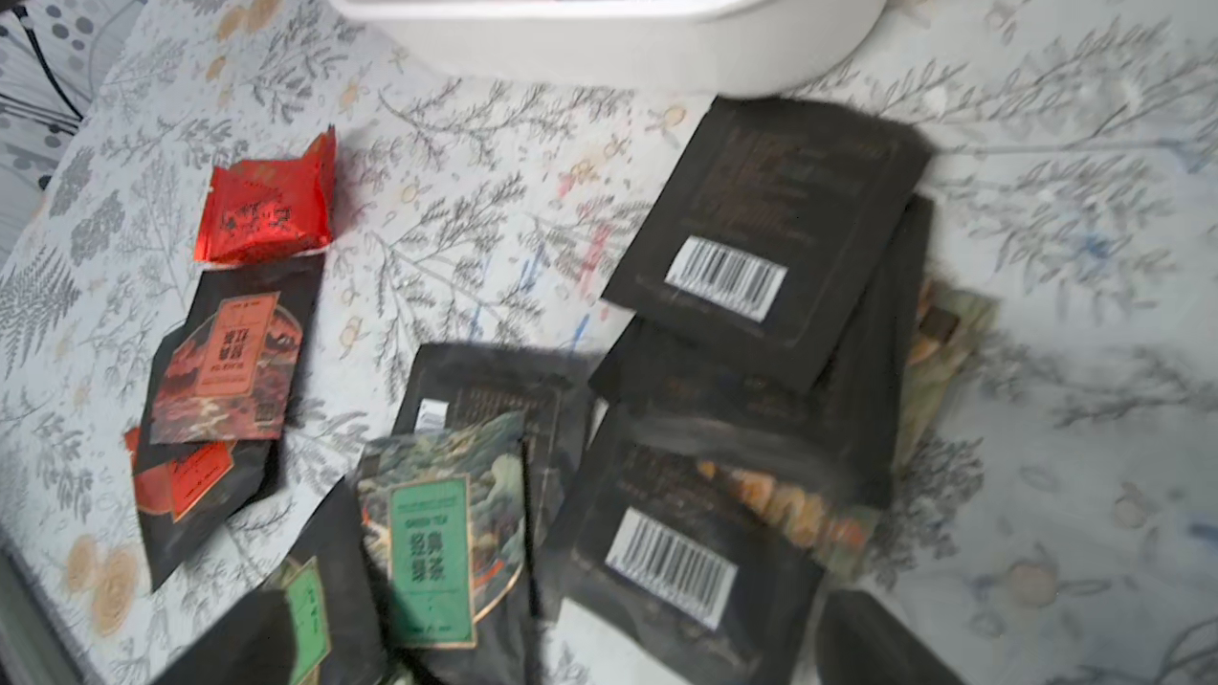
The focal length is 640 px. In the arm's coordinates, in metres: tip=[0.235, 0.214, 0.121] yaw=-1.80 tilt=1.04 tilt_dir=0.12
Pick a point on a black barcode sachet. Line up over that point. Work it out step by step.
Black barcode sachet: at (680, 558)
Where the gripper would land: (744, 625)
Gap right in the picture ~ -0.016 m
Gap up in the picture ~ 0.015 m
Picture right, in the arm's axes = (cos(yaw), sin(yaw)) = (cos(-1.80), sin(-1.80)) = (-0.227, -0.974)
Picture up, in the arm's axes = (-sin(yaw), cos(yaw)) = (0.974, -0.227)
Move = gap right * picture right + gap up * picture up = -0.016 * (-0.227, -0.974) + 0.015 * (0.974, -0.227) = (0.018, 0.012) m
Target = tip + move = (0.235, 0.214) + (0.018, 0.012) = (0.253, 0.226) m
Distance to move = sqrt(0.018**2 + 0.012**2) = 0.022 m
Already lined up (within 0.02 m)? 0.022 >= 0.02, so no
